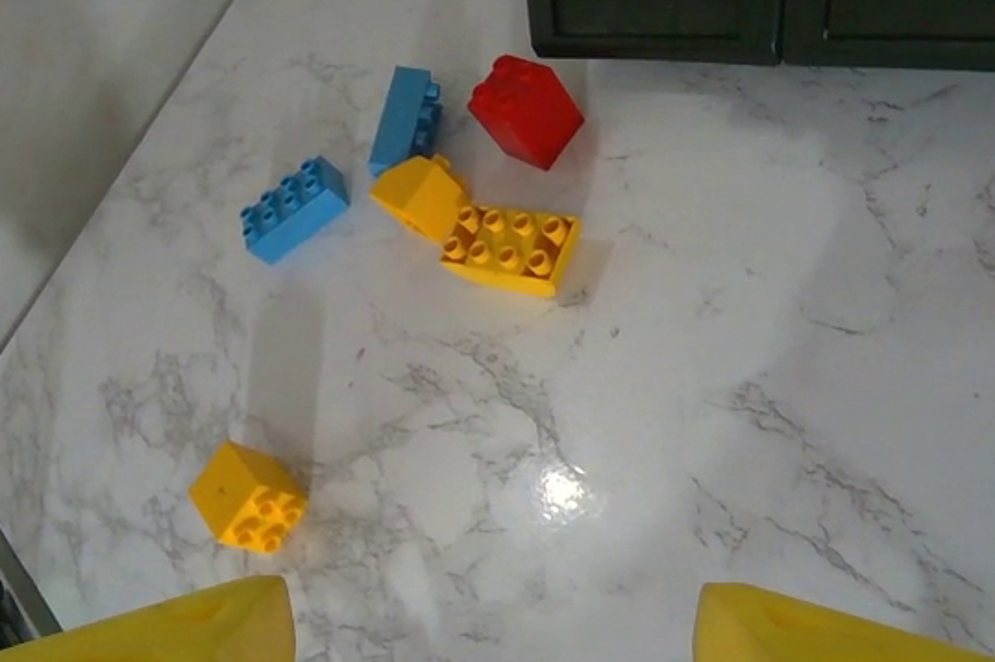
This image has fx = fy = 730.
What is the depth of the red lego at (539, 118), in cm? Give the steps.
True size ≈ 4.8 cm
Edge pixels: (486, 79), (569, 141)
Size in the image = √((569 - 486)² + (141 - 79)²) = 104 px
Depth = focal length × true size / size in the image = 730 × 4.8 / 104 = 33.7 cm
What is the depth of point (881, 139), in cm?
26.8
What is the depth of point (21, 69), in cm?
58.7
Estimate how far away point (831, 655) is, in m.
0.070
